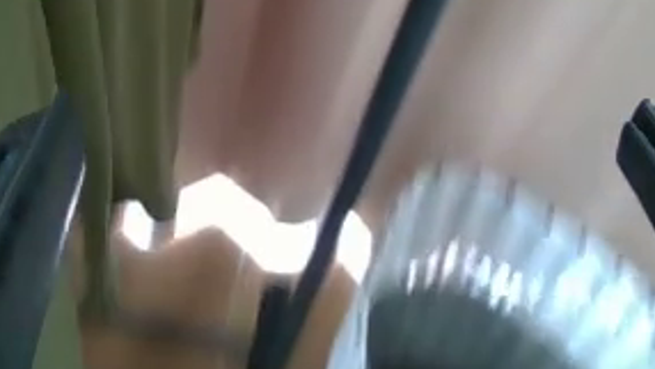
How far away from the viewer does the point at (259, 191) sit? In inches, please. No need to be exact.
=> 43 in.
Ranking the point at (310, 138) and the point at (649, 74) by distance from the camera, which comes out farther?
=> The point at (310, 138) is more distant.
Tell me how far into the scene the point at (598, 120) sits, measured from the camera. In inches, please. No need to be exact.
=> Maybe 36 in.
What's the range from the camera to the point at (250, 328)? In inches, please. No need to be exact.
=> Its depth is about 40 in.
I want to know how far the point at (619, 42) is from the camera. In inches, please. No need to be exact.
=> Looks like 32 in.
